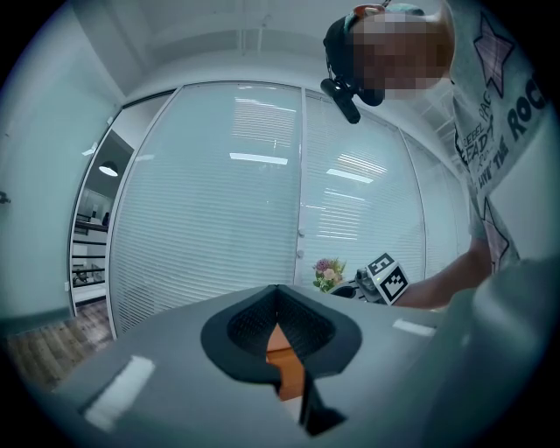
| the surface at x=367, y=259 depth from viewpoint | 26 inches |
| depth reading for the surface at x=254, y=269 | 23 inches |
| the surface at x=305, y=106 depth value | 31 inches |
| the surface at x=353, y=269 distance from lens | 25 inches |
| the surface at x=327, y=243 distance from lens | 25 inches |
